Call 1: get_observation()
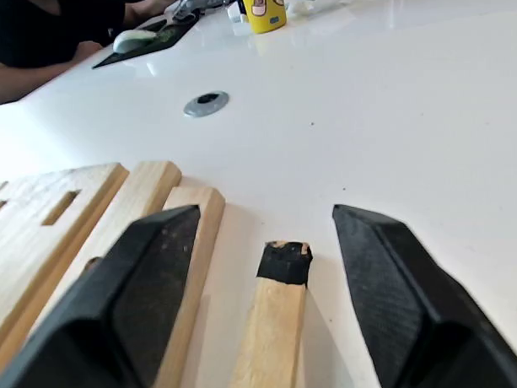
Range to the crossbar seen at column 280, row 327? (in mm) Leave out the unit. 108
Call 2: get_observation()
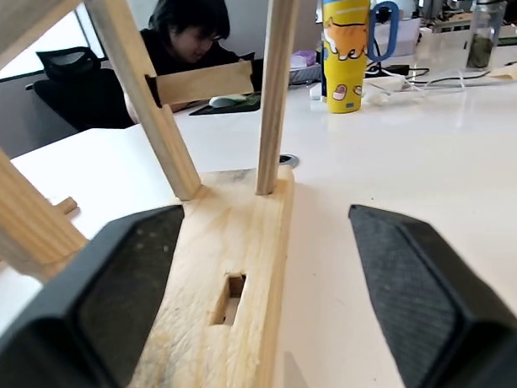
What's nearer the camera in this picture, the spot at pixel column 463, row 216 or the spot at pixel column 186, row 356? spot at pixel column 186, row 356
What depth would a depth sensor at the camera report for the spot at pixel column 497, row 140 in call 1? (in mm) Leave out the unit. 166
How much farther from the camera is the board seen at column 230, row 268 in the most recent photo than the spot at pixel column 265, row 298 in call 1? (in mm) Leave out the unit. 44
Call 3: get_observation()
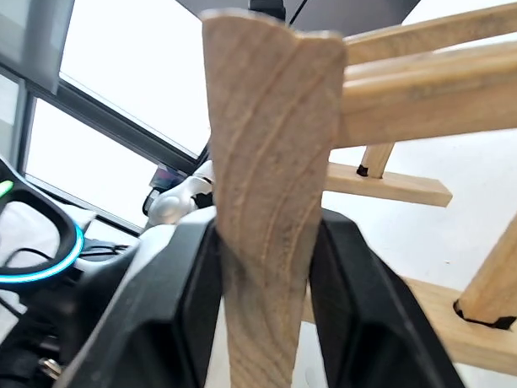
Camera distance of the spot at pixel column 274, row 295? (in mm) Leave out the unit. 81
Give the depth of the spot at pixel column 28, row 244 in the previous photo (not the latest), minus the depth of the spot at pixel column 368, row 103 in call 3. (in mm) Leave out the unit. 67
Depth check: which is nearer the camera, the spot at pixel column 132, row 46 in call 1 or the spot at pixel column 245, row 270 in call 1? spot at pixel column 245, row 270 in call 1
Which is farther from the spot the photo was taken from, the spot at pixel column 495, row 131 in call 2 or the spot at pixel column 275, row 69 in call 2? spot at pixel column 495, row 131 in call 2
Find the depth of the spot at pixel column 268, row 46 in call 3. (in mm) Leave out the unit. 59
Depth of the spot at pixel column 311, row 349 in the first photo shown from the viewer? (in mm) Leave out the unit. 109
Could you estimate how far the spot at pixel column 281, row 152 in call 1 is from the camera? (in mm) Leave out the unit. 213
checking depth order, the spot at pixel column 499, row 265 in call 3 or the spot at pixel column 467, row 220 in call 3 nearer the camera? spot at pixel column 499, row 265 in call 3
